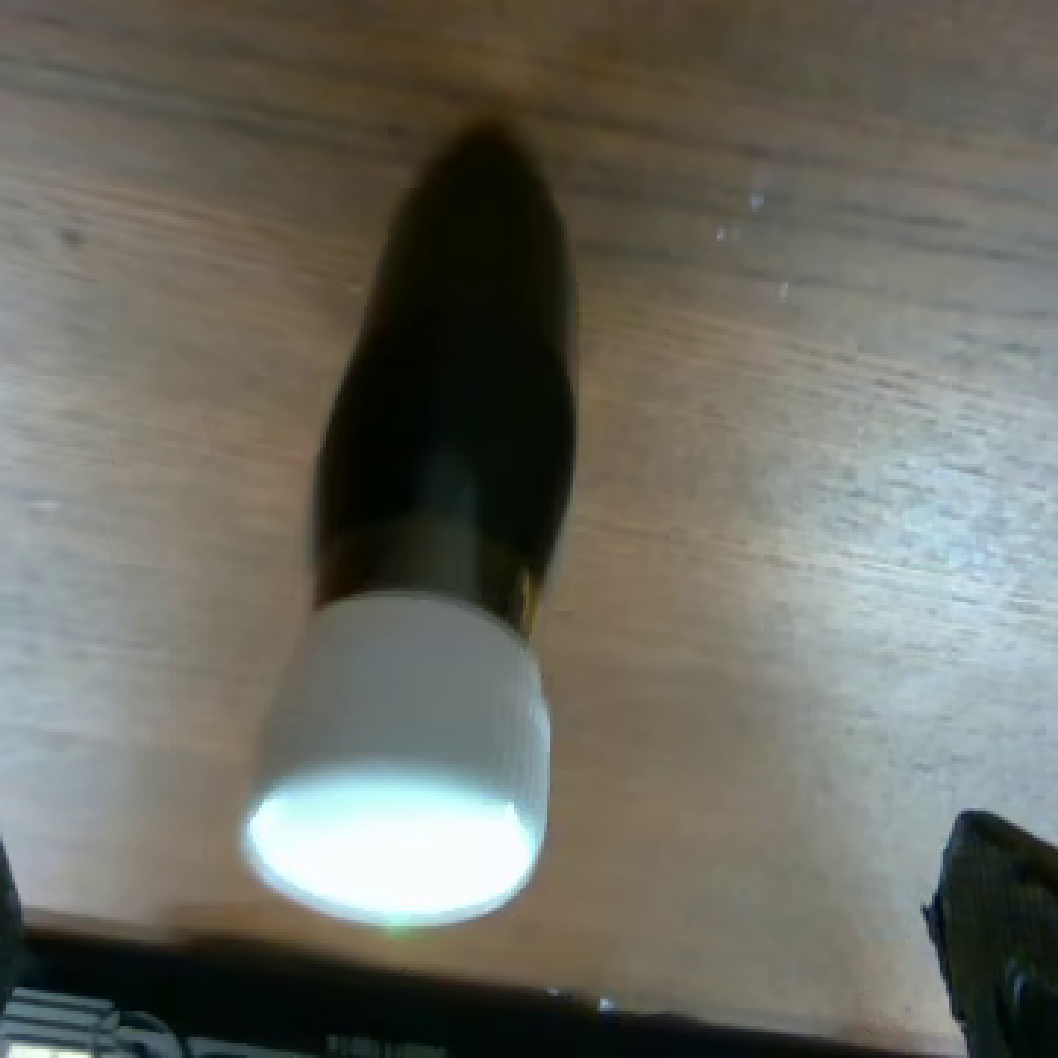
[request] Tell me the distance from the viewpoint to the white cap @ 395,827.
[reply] 8.9 centimeters
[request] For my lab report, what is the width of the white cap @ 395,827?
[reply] 2.7 centimeters
